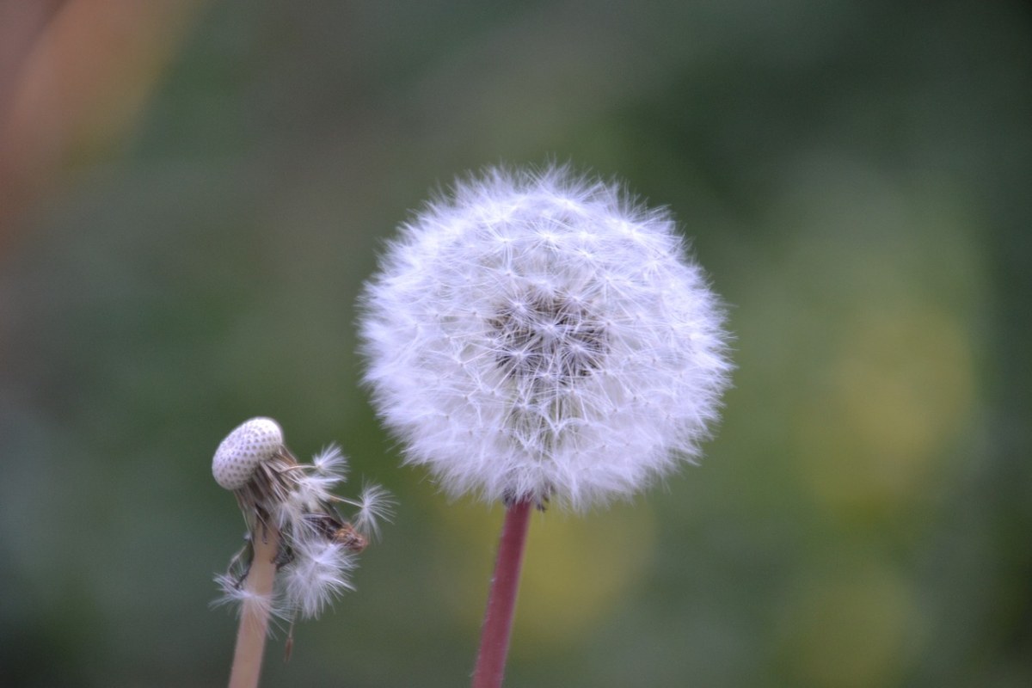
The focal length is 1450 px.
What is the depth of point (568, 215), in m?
0.21
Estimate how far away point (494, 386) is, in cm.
19.1
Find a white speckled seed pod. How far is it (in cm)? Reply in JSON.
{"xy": [246, 451], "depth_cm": 15.5}
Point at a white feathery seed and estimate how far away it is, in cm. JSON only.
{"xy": [543, 340], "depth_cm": 19.1}
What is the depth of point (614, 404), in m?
0.19
